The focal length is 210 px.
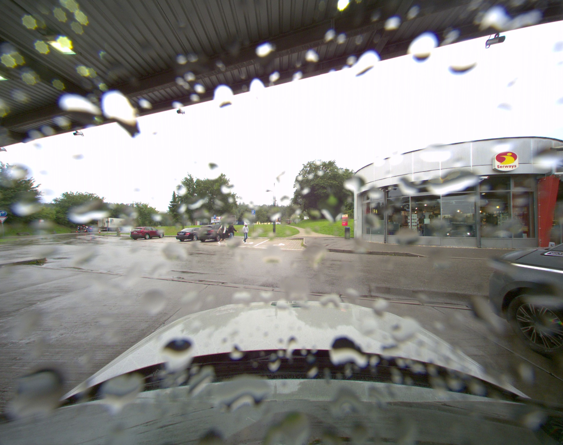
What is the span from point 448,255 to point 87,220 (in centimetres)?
7918

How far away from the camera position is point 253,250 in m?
12.4

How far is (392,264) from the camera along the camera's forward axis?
7546mm

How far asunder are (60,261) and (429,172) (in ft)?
61.0

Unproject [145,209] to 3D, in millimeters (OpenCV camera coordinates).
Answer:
(-47613, -4001, 71526)

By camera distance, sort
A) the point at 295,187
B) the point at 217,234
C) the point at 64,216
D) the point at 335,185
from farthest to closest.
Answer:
the point at 64,216, the point at 295,187, the point at 335,185, the point at 217,234

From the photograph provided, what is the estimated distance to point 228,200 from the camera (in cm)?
5318

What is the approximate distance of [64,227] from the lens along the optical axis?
52.9 metres

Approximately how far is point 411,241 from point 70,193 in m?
77.4

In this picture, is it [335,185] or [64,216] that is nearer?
[335,185]

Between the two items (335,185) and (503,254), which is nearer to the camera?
(503,254)

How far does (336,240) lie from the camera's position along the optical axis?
51.1 feet

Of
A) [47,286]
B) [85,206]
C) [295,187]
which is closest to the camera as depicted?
[47,286]

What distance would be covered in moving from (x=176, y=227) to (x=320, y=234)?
33.1 metres

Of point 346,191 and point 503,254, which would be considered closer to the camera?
point 503,254

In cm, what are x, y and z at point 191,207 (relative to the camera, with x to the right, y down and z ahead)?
(-2384, -335, 5368)

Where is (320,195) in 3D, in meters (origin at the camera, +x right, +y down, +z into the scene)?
(7.24, -5.22, 43.95)

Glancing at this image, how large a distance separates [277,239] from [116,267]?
13456 mm

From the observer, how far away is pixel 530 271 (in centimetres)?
248

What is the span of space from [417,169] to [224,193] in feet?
150

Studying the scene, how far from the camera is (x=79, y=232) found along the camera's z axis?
5193 cm

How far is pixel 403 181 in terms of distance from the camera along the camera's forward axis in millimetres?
12589

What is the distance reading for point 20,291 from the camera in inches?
193
